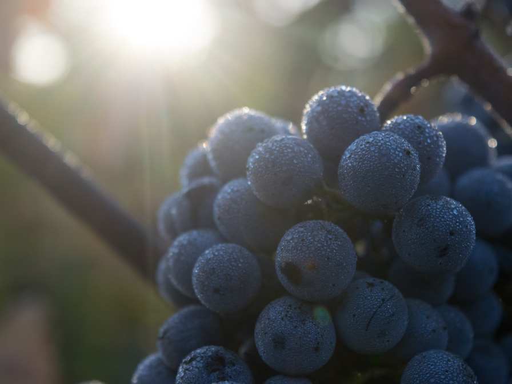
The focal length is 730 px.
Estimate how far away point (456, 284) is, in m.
0.141
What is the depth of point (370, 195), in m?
0.120
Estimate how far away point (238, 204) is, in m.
0.131
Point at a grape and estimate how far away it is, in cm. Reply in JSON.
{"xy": [379, 172], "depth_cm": 11.9}
